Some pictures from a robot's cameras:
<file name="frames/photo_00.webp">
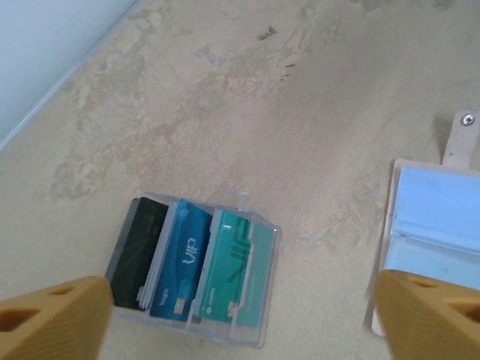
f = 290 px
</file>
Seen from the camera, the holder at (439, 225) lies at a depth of 248 mm.
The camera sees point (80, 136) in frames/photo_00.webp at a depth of 407 mm.
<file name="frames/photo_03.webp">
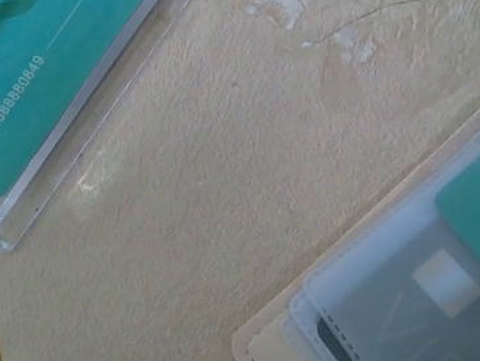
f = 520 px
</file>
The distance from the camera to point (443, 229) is 105 mm.
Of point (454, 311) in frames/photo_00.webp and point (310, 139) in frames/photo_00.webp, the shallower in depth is point (454, 311) in frames/photo_00.webp.
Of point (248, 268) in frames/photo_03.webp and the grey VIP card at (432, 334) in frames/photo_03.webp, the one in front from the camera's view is the grey VIP card at (432, 334) in frames/photo_03.webp.
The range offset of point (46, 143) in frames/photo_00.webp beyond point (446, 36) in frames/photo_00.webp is 76 mm.
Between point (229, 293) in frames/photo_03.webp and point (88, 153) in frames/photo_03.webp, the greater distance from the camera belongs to point (88, 153) in frames/photo_03.webp.
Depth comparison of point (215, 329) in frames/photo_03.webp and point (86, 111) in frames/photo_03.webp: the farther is point (86, 111) in frames/photo_03.webp.
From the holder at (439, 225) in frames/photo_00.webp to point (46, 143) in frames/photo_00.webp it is 486 mm.
